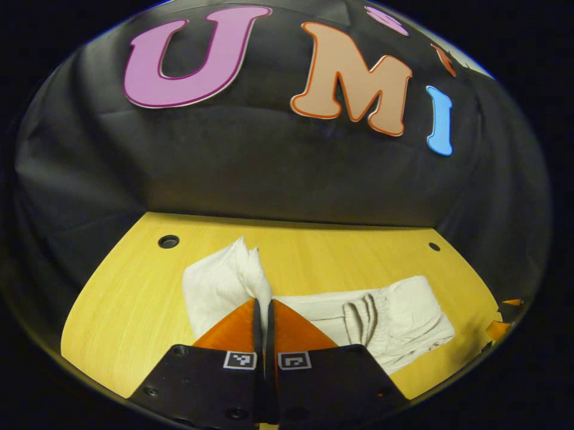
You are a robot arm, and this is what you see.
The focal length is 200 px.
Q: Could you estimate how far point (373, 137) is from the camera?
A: ~42 centimetres.
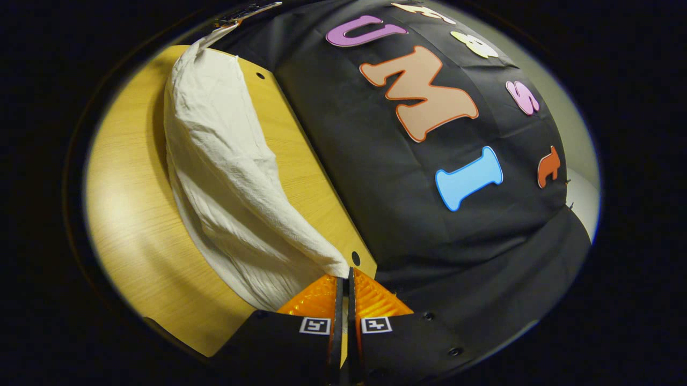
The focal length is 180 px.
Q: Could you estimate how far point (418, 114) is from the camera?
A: ~45 centimetres.
